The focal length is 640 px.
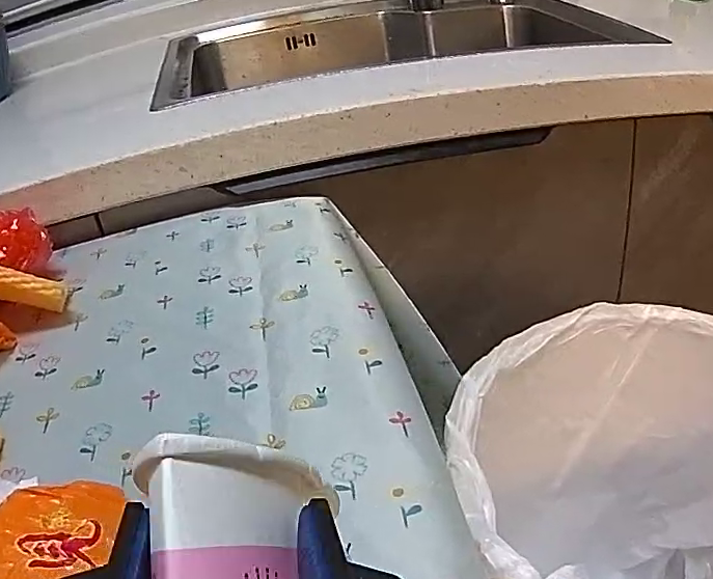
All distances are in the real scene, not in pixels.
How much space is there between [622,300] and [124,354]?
545 millimetres

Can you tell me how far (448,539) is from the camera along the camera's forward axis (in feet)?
0.791

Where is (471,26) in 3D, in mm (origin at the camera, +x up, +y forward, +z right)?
(400, 918, 188)

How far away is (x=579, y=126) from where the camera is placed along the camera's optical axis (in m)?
0.558

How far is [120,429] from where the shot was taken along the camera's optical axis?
0.315 meters

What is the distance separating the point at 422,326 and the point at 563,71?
0.889ft

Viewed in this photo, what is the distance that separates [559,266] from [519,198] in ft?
0.317

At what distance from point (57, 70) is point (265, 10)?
1.120ft

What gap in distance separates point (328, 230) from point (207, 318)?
122mm

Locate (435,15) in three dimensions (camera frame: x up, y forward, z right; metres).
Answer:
(0.413, 0.909, 0.132)

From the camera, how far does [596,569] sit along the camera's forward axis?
46.0cm

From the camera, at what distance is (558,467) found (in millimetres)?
435

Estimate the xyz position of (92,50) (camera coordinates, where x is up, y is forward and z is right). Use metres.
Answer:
(0.397, 0.925, -0.403)

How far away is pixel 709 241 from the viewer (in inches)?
26.24

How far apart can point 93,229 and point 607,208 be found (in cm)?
48.9

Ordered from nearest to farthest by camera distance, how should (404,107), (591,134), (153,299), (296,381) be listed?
(296,381) < (153,299) < (404,107) < (591,134)

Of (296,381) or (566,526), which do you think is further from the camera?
(566,526)

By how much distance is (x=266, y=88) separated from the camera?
0.573 metres

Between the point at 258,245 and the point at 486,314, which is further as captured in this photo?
the point at 486,314

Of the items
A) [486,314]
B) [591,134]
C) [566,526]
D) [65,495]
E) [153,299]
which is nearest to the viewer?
[65,495]

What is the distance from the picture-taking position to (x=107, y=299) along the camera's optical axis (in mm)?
425

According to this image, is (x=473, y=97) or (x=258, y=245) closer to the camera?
(x=258, y=245)

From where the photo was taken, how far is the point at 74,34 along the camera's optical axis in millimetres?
908
